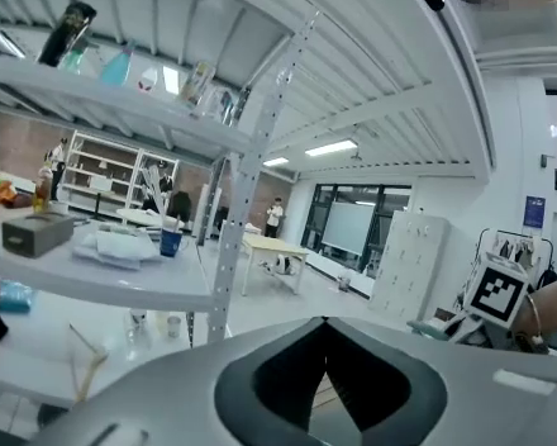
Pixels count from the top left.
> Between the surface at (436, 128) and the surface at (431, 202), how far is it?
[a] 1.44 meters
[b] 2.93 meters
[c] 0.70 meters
a
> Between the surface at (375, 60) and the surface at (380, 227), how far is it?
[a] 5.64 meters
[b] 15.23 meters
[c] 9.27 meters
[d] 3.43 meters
d
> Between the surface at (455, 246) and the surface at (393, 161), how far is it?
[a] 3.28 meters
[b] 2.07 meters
b
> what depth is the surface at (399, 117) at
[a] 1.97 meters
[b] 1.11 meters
a
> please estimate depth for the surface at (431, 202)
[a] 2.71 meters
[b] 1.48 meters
a
